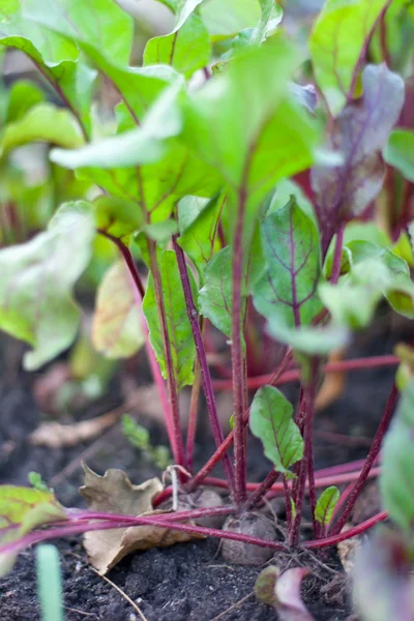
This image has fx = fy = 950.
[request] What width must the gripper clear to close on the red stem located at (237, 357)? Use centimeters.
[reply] 0.6 cm
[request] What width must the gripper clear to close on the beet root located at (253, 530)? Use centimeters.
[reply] 3.7 cm
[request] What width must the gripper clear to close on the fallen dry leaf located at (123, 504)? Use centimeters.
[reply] 6.3 cm
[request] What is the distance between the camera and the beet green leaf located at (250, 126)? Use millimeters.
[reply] 468 mm
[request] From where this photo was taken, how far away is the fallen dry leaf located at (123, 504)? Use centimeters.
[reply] 65.3 cm
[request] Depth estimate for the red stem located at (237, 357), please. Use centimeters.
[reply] 55.1 cm
